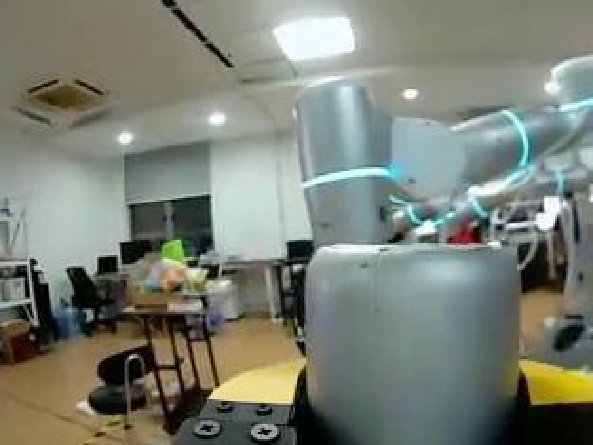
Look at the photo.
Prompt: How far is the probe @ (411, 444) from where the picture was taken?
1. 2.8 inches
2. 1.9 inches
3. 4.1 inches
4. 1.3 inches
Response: 1

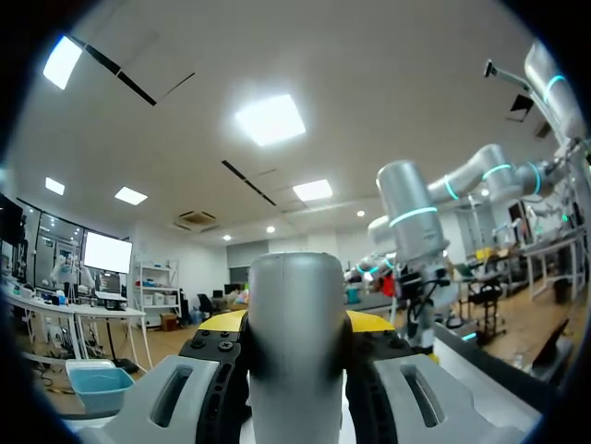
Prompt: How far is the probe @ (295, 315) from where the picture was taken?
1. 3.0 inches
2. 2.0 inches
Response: 1

